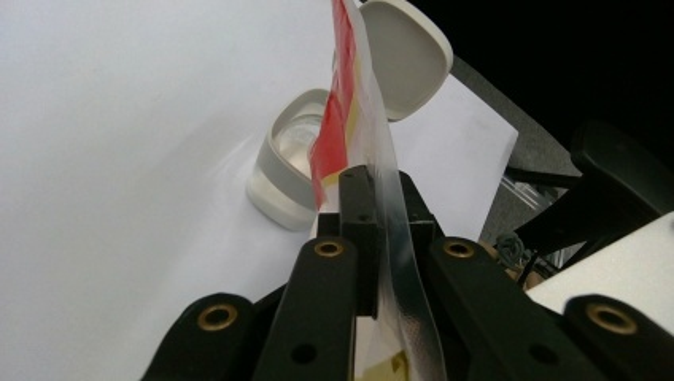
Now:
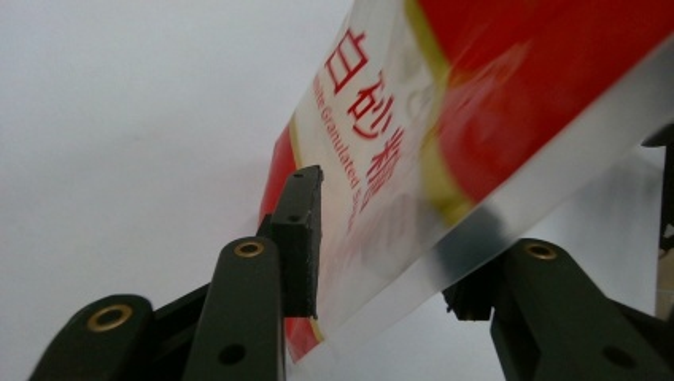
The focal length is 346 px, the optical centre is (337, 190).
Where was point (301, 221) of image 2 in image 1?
on the gripper
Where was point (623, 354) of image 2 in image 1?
on the gripper
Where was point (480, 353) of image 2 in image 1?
out of view
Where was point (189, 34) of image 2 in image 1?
out of view
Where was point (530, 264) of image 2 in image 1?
on the gripper
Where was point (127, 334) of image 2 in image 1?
on the gripper
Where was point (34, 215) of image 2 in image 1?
out of view
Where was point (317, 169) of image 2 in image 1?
on the gripper
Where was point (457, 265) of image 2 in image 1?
on the gripper
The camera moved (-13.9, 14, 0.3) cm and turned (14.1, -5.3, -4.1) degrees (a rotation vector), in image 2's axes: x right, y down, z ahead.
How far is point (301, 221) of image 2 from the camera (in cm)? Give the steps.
In image 1: it moves with the camera, so can't triangulate
Estimated depth ≈ 8.0 cm
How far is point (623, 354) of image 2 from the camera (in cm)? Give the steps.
In image 1: it moves with the camera, so can't triangulate
Estimated depth ≈ 4.9 cm
